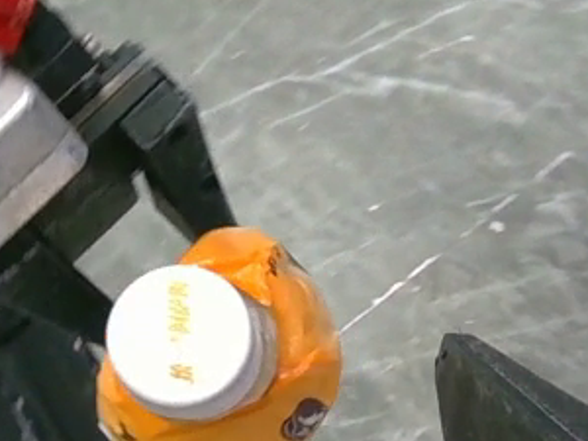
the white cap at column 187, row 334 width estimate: 35 millimeters
